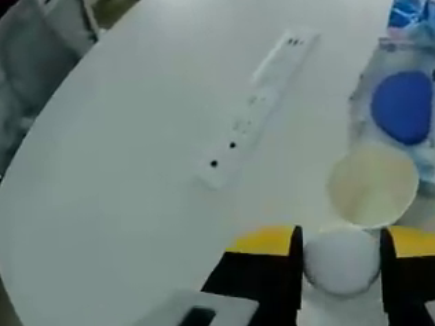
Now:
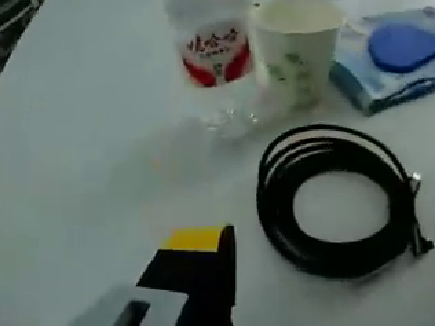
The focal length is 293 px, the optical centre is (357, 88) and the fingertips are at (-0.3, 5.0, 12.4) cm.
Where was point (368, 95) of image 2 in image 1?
[434, 185]
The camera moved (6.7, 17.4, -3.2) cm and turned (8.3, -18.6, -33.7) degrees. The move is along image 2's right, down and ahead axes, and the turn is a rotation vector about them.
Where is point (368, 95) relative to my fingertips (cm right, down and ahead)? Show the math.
Same point in image 1: (434, 185)
Lens distortion: small
With the camera's turn undone = (434, 185) rotated by (-8.3, 18.6, 33.7) degrees = (454, 311)
Shift in y = 311 - 95 = 216 px
Pixels from centre = 311 - 88 = 223 px
Depth = (focal length * move down - pixels from centre * move ahead) / shift = (293 * 17.4 - 223 * (-3.2)) / 216 = (5098.2 - (-713.6)) / 216 = 5811.8 / 216 = 26.9 cm
Right of the camera = (x - centre x) * depth / focal length = (368 - 357) * 26.9 / 293 = 1.0 cm
Down from the camera = (y - centre y) * depth / focal length = (95 - 88) * 26.9 / 293 = 0.6 cm
From the fingertips = (right, down, depth) - fingertips = (1.0, 0.6, 26.9) - (-0.3, 5.0, 12.4) = (1.3, -4.4, 14.5) cm
Is that point where the fingertips would close? no
